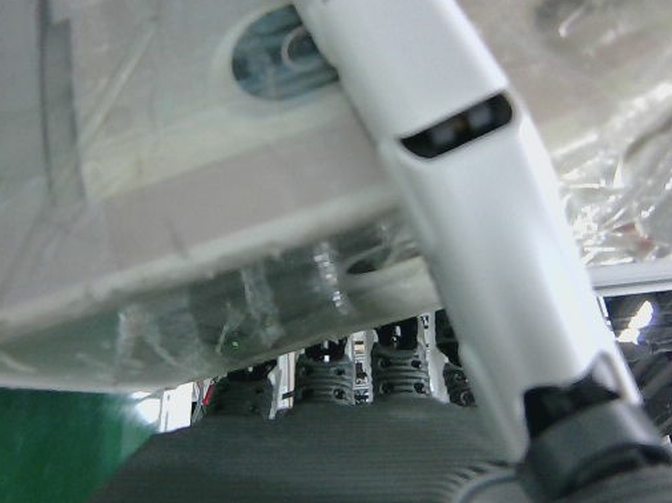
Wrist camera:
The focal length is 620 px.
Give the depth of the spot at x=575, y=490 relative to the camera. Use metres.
approximately 0.064 metres
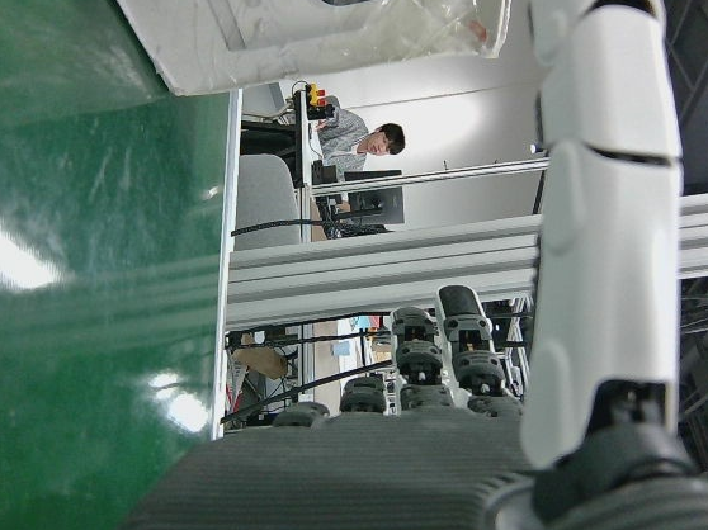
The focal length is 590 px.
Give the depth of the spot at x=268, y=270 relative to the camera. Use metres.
approximately 0.482 metres
